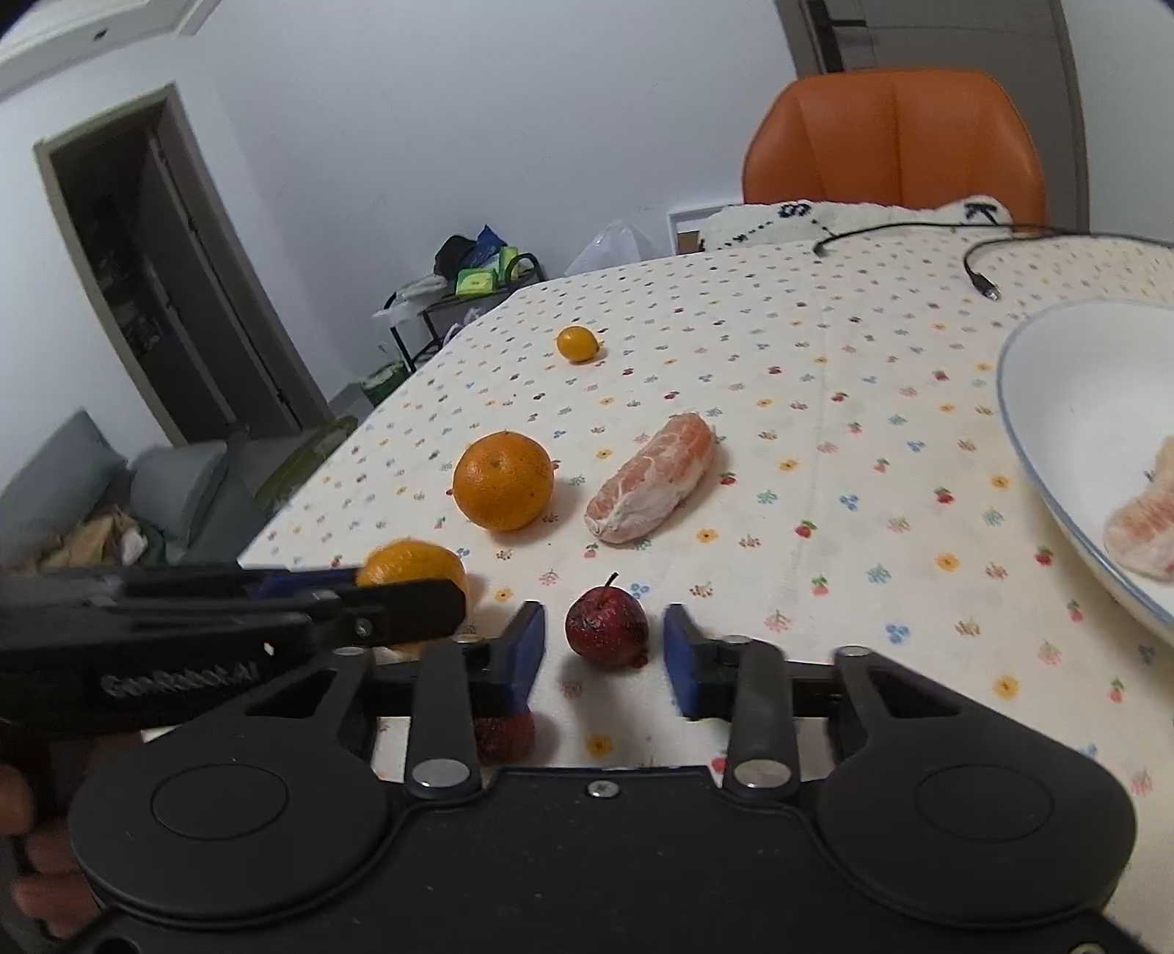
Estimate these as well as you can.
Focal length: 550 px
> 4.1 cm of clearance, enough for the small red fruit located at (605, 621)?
yes
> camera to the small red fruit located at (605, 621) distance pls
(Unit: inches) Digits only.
6.3
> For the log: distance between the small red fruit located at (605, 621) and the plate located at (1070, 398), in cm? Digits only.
20.7
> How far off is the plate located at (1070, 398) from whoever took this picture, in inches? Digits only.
6.4
